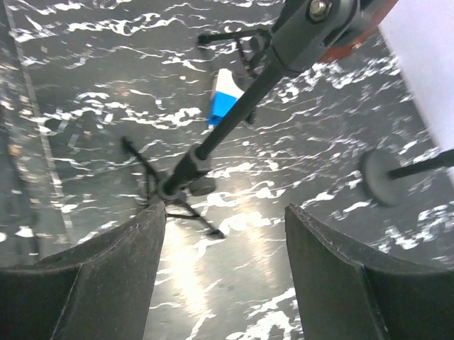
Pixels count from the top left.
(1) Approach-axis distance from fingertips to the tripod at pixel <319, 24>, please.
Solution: 1.4 inches
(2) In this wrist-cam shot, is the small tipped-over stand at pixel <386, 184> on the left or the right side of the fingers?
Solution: right
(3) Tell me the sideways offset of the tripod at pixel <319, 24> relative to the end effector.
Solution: 1.5 inches to the right
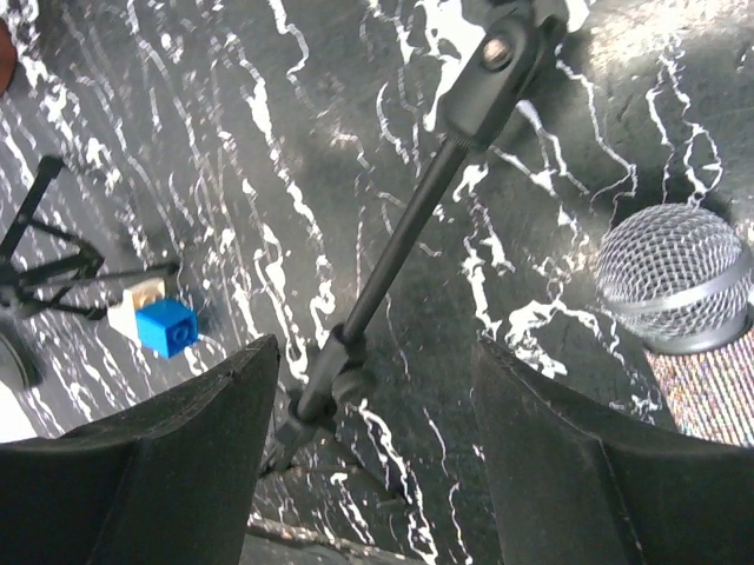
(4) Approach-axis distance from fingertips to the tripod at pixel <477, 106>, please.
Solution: 2.3 inches
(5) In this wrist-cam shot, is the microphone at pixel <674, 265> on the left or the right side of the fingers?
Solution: right
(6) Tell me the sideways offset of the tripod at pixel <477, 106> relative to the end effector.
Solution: 1.3 inches to the right
